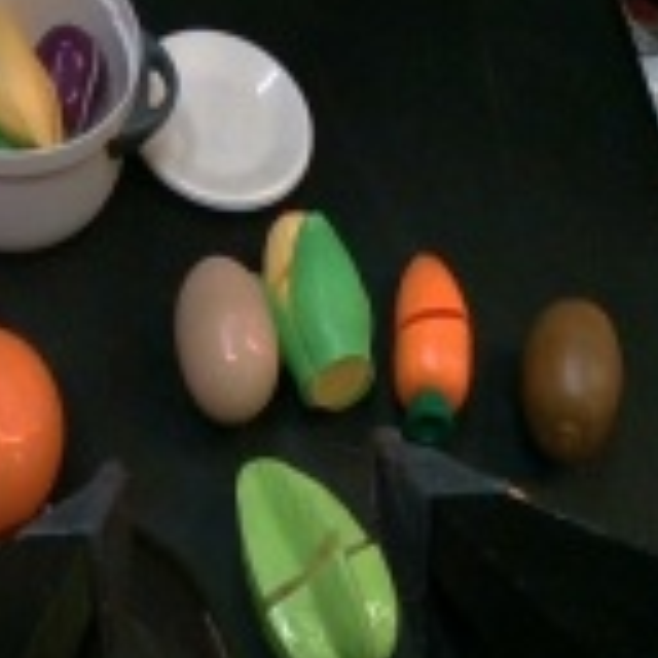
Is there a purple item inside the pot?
Yes, there is.

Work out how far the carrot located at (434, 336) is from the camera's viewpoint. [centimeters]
37.6

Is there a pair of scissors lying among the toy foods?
No, no scissors are visible among the toy foods.

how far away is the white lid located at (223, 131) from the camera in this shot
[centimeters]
43.5

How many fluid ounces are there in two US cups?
16 US fluid ounces

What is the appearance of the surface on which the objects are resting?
The objects are resting on a dark, nearly black surface.

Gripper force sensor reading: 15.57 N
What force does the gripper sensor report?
15.57 N

